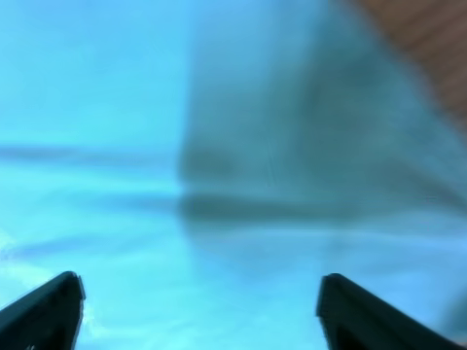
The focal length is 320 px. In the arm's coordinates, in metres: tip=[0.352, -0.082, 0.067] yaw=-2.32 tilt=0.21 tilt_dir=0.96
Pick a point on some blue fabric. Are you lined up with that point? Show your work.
Blue fabric: pixel (196, 150)
Where the gripper would land: (232, 177)
Offset right in the image ≈ -0.019 m
Offset up in the image ≈ 0.013 m
Image right, in the arm's axes = (cos(yaw), sin(yaw)) = (cos(-2.32), sin(-2.32)) = (-0.681, -0.732)
Image up, in the arm's axes = (-sin(yaw), cos(yaw)) = (0.732, -0.681)
Move = offset right × image right + offset up × image up = -0.019 × (-0.681, -0.732) + 0.013 × (0.732, -0.681) = (0.022, 0.005) m
New position = tip + move = (0.352, -0.082) + (0.022, 0.005) = (0.374, -0.077) m
Distance to move = √(0.022² + 0.005²) = 0.023 m
Lined up (within 0.02 m)? 0.023 ≥ 0.02, so no
